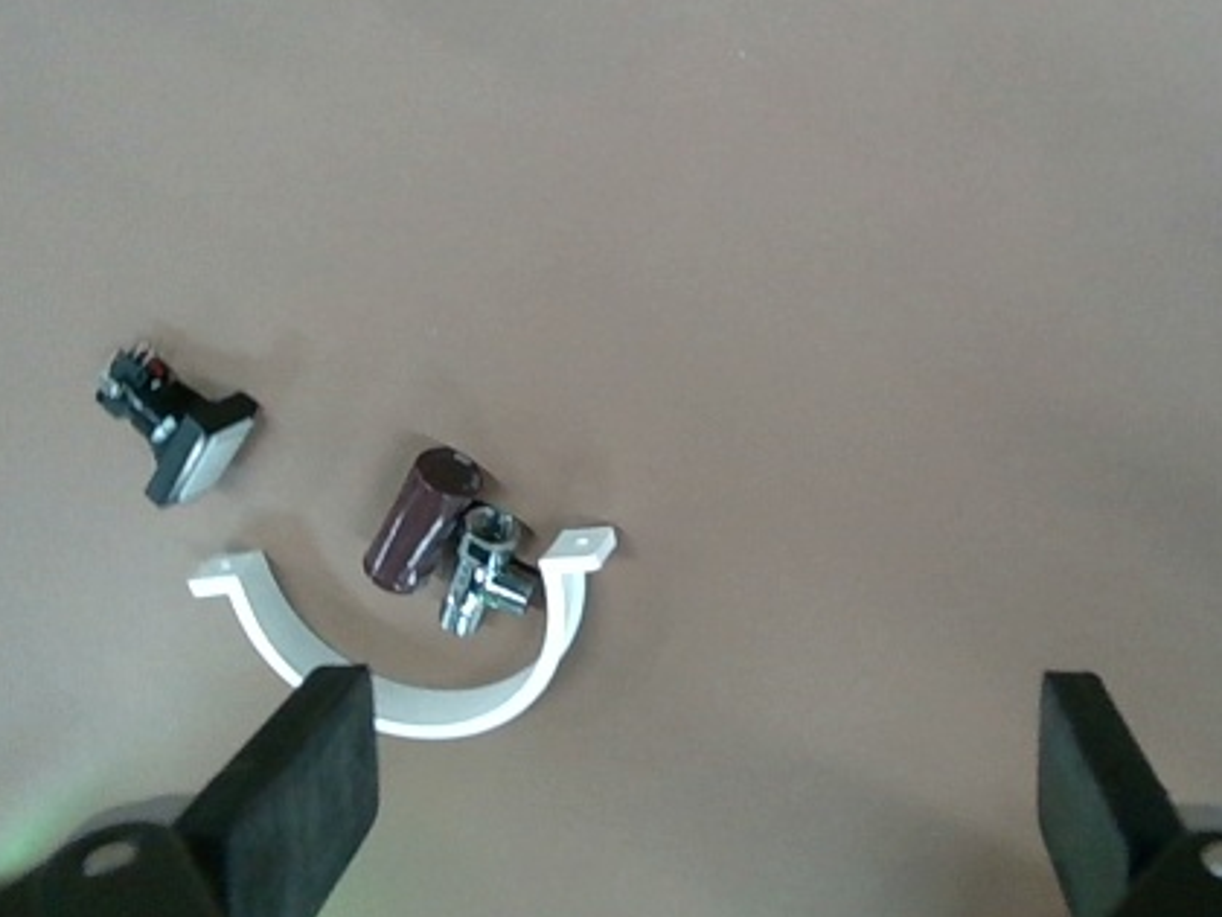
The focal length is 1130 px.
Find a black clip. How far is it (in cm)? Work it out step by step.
Pixel: (181, 426)
Opposite edges: (98, 403), (231, 463)
Size in the image = sqrt((231 - 98)^2 + (463 - 403)^2) = 146 px
Actual size: about 6.1 cm
Depth = focal length * actual size / size in the image = 1130 * 6.1 / 146 = 47.2 cm
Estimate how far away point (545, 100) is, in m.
0.422
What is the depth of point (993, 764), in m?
0.494
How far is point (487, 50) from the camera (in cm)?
41.9
